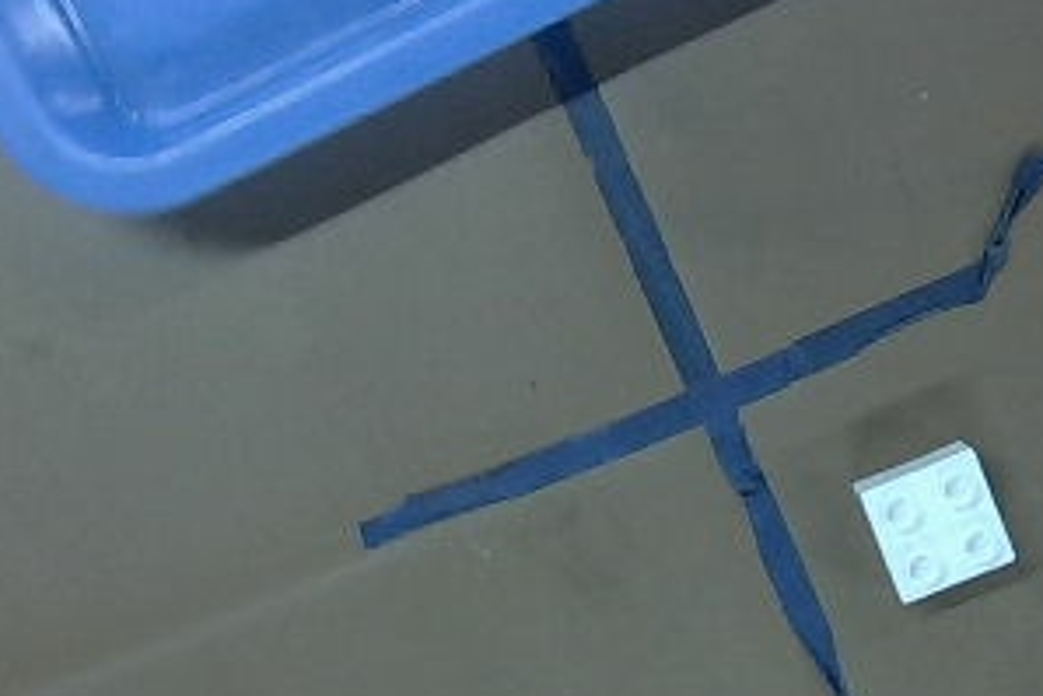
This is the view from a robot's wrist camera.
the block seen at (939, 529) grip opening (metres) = 0.034
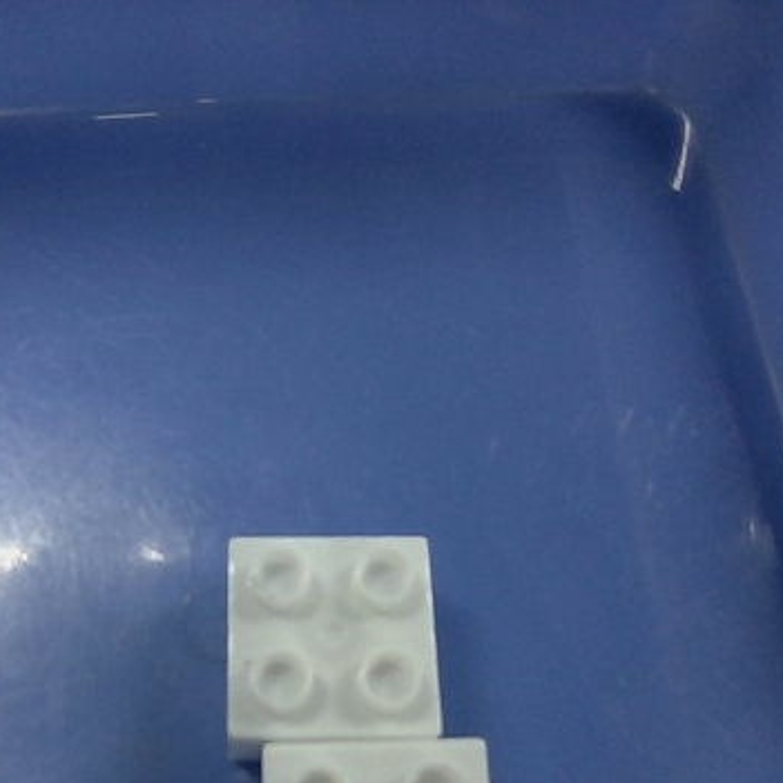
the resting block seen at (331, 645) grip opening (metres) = 0.031
